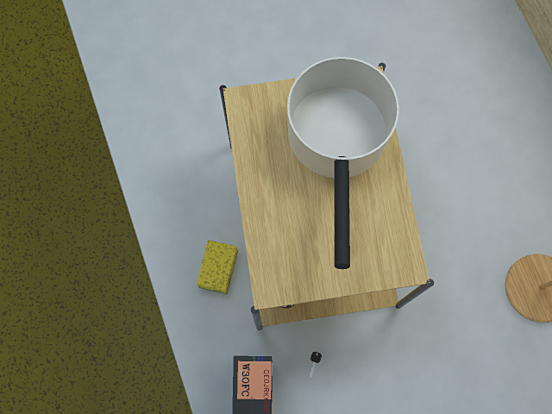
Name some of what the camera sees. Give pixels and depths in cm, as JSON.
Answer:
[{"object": "sponge", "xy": [217, 266], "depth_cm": 125.6}]

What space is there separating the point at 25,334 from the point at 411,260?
1.413 meters

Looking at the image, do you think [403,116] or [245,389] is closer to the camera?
[245,389]

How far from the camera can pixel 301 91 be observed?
1.056m

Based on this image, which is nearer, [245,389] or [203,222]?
[245,389]

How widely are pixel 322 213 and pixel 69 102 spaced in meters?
1.444

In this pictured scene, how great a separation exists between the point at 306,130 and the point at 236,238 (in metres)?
0.328

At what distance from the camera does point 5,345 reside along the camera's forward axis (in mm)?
1980

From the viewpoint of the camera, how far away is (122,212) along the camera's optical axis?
2.096 meters

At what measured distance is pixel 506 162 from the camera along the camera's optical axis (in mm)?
1354

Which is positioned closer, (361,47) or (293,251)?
(293,251)

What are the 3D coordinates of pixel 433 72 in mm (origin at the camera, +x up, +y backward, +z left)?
(293, -1412, -342)

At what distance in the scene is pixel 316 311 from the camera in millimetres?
1261

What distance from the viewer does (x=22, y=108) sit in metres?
2.197

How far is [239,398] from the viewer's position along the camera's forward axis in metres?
1.027

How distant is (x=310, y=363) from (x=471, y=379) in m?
0.307

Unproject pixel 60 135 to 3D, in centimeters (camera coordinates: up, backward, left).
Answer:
(23.8, -216.9, 71.9)

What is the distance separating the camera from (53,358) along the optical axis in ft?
6.461
